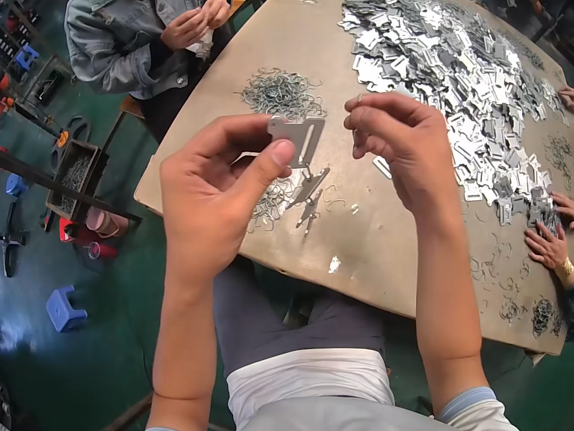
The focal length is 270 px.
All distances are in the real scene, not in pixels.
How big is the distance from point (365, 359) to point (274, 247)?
0.283m

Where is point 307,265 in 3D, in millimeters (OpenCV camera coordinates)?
(36, 88, 469)

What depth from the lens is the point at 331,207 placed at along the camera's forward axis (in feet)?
1.603

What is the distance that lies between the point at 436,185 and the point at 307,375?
1.227 ft

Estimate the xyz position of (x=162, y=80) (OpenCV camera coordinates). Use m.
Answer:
(-0.326, -0.346, 0.576)

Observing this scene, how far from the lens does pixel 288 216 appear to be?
19.10 inches

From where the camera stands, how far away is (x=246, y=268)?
2.346 feet

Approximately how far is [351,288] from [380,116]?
0.335 metres

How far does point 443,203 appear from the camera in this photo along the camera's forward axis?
204 millimetres

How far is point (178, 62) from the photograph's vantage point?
1.854 ft

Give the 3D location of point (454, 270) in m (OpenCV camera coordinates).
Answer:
(0.170, 0.056, 0.230)

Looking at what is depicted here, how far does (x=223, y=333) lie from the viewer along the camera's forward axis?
1.738 feet

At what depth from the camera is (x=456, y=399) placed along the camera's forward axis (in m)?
0.206

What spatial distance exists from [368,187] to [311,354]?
0.335 meters

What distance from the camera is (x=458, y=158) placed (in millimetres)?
486

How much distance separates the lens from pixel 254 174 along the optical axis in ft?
0.600
